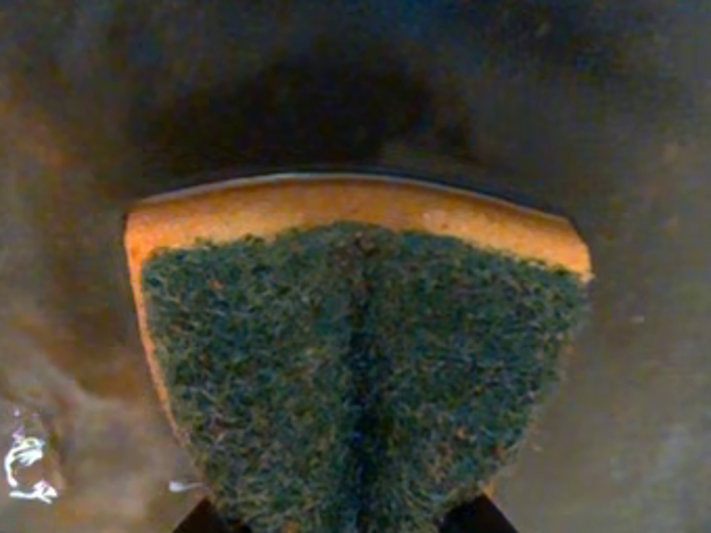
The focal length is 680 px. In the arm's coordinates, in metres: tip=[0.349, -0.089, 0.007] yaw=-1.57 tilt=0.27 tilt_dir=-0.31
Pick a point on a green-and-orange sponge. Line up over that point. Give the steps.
Green-and-orange sponge: at (364, 381)
Spot straight below the gripper: (343, 496)
Gap right in the picture ≈ 0.002 m
Gap up in the picture ≈ 0.023 m
Picture right, in the arm's axes = (cos(yaw), sin(yaw)) = (cos(-1.57), sin(-1.57)) = (0.001, -1.000)
Picture up, in the arm's axes = (-sin(yaw), cos(yaw)) = (1.000, 0.001)
Move = gap right × picture right + gap up × picture up = 0.002 × (0.001, -1.000) + 0.023 × (1.000, 0.001) = (0.023, -0.002) m
New position = tip + move = (0.349, -0.089) + (0.023, -0.002) = (0.372, -0.091) m
Length of the move = √(0.023² + (-0.002)²) = 0.023 m
Lined up already (within 0.02 m)? 0.023 ≥ 0.02, so no
